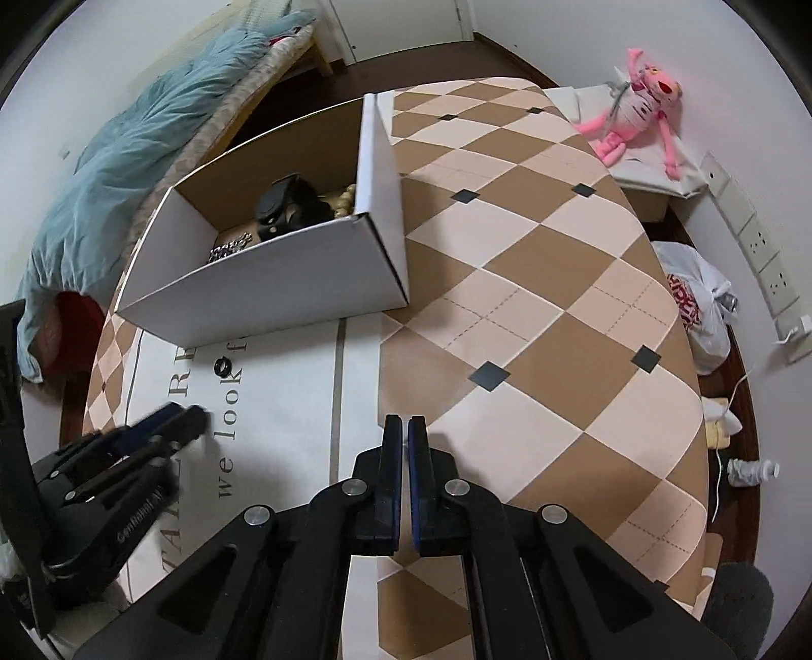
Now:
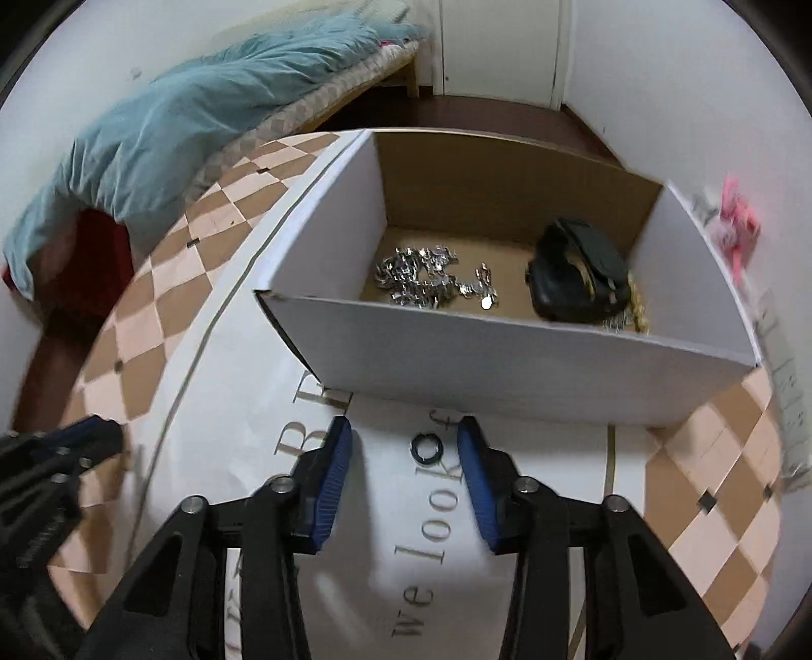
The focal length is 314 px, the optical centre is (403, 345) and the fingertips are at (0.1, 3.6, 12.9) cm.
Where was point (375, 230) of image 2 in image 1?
[204, 240]
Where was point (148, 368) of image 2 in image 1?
[117, 379]
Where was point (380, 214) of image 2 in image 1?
[206, 229]
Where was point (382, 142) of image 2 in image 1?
[179, 189]
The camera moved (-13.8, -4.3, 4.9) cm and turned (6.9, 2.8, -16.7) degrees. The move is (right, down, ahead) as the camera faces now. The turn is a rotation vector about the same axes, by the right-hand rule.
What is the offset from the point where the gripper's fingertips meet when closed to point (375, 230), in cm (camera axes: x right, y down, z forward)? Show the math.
In image 1: (204, 240)
Lens distortion: too large to triangulate
Depth: about 17.2 cm
Right of the camera: about -1.6 cm
Down from the camera: about -6.6 cm
From the fingertips = (right, down, depth) - fingertips = (-1.6, -6.6, 17.2) - (0.1, 3.6, 12.9) = (-1.7, -10.2, 4.3) cm
Between the fingers? no
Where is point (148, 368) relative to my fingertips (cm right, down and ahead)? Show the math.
In image 1: (117, 379)
Lens distortion: too large to triangulate
Depth: about 15.3 cm
Right of the camera: about -16.5 cm
Down from the camera: about 1.5 cm
From the fingertips = (right, down, depth) - fingertips = (-16.5, 1.5, 15.3) - (0.1, 3.6, 12.9) = (-16.6, -2.1, 2.4) cm
Between the fingers? no
